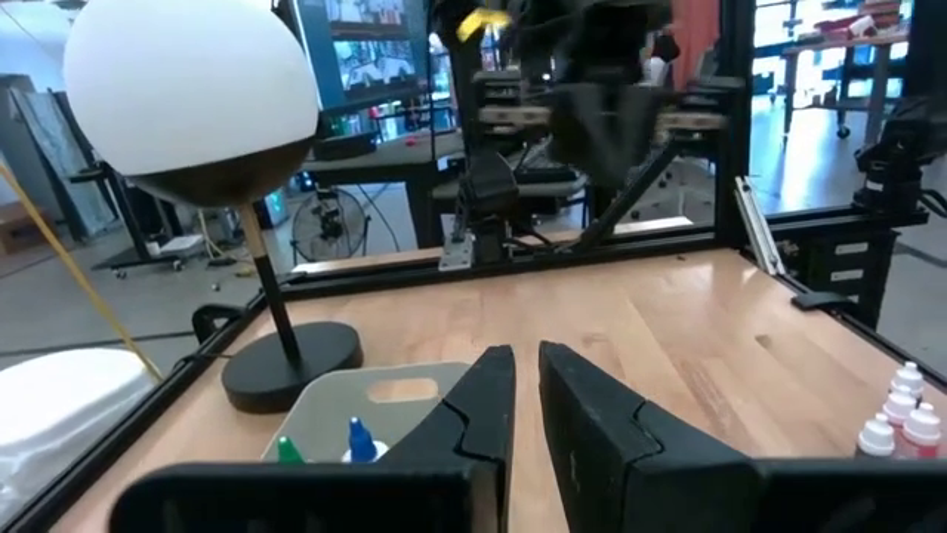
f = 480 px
Question: Camera-to-white cap at (922, 424) range?
A. 308 millimeters
B. 210 millimeters
Answer: A

Question: The white cap at (922, 424), relative to the gripper: left side or right side?
A. left
B. right
Answer: B

Question: What's the end-effector-frame vertical offset between the gripper's line and the white cap at (922, 424)?
A. up: 143 millimeters
B. down: 143 millimeters
Answer: B

